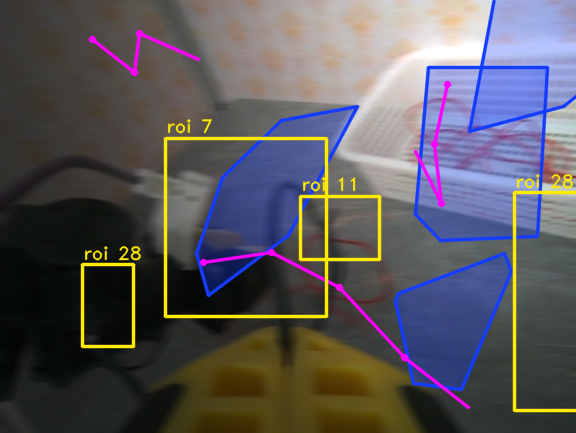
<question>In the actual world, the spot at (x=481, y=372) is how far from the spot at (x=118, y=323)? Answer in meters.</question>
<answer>Approximately 0.317m</answer>
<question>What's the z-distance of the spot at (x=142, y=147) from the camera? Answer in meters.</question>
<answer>Approximately 0.795m</answer>
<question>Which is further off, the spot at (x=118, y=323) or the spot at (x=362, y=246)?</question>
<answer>The spot at (x=362, y=246)</answer>
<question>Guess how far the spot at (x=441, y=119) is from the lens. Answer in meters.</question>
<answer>Approximately 0.569m</answer>
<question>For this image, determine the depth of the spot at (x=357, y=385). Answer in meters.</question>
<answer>Approximately 0.071m</answer>
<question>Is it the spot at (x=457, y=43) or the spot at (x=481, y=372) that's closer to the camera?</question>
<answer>The spot at (x=481, y=372)</answer>
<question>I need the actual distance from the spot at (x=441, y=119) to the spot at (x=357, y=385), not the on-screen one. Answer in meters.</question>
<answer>Approximately 0.580m</answer>
